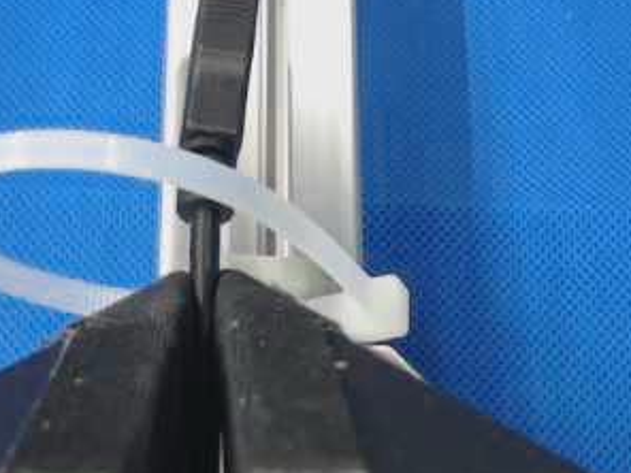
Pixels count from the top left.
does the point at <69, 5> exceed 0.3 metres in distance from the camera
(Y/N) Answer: N
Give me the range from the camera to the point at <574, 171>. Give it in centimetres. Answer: 23.7 centimetres.
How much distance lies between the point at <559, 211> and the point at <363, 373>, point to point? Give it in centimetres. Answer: That's roughly 13.1 centimetres.
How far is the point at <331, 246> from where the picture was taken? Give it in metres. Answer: Looks like 0.170 metres.
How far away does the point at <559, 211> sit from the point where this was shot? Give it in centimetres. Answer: Around 23.4 centimetres.
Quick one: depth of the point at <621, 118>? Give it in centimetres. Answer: Looks like 24.3 centimetres.
